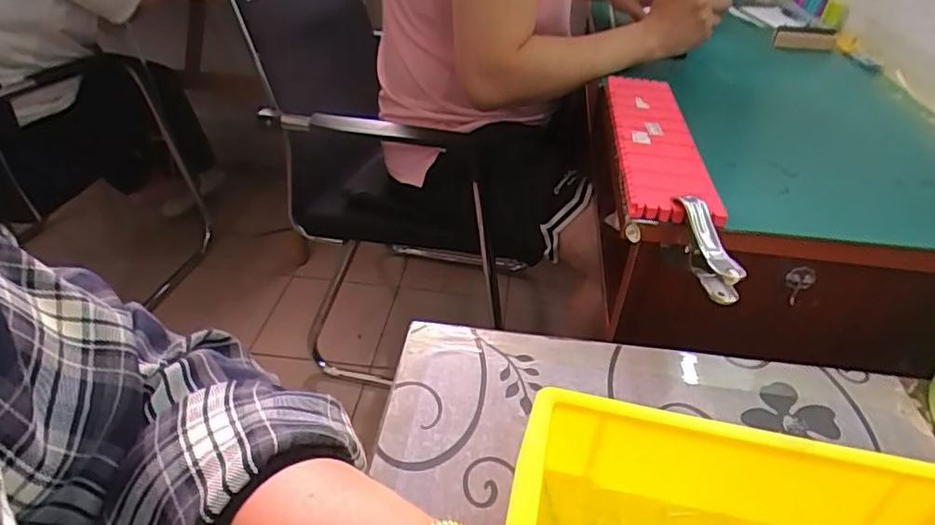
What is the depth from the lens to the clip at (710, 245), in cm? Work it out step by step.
Opposite edges: (675, 197), (737, 302)
True size across the line of sight ≈ 9.8 cm
Size in pixels = √((737 - 675)² + (302 - 197)²) = 122 px
Focal length ≈ 570 px
Distance from the camera = focal length × true size / size in pixels = 570 × 9.8 / 122 = 45.8 cm
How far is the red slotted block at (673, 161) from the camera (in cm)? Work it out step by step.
Opposite edges: (650, 79), (676, 223)
True size across the line of sight ≈ 15.8 cm
Size in pixels = √((676 - 650)² + (223 - 79)²) = 146 px
Distance from the camera = focal length × true size / size in pixels = 570 × 15.8 / 146 = 61.7 cm
